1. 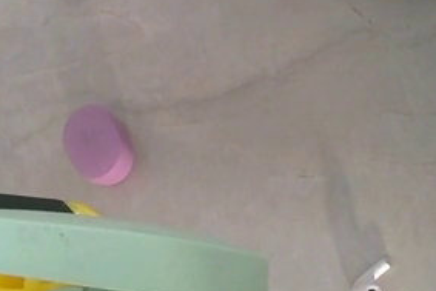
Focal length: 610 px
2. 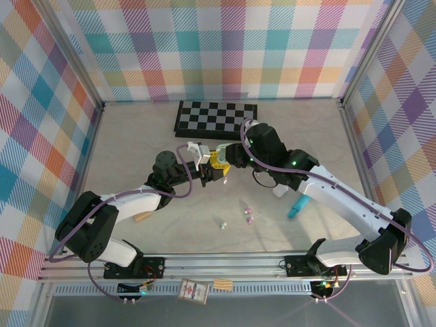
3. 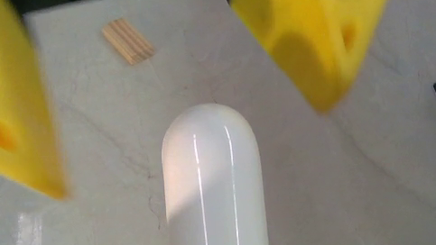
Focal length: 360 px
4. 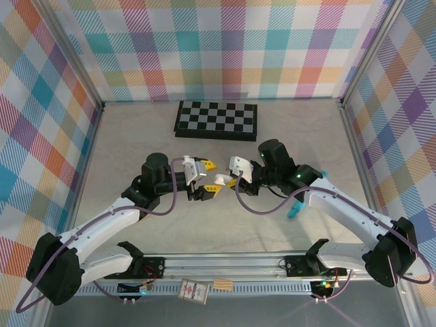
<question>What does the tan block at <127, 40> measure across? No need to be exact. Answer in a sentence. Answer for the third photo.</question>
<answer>The tan block at <127, 40> measures 34 millimeters across.</answer>
